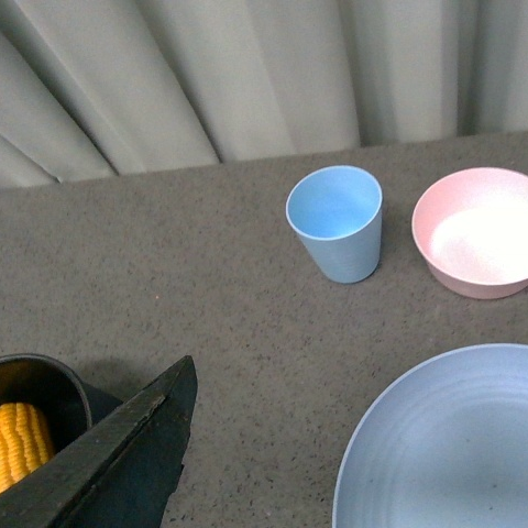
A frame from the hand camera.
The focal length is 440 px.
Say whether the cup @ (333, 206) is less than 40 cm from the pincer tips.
yes
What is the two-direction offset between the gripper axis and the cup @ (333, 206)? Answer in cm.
0.6 to the left, 7.5 down
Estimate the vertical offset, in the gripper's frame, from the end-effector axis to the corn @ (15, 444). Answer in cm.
19.9 down
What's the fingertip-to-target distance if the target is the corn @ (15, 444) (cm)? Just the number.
33.7
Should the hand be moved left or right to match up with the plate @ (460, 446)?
right
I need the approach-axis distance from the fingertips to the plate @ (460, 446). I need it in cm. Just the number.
11.8
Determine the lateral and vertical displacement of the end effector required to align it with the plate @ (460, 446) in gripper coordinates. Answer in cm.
7.9 to the right, 17.9 down
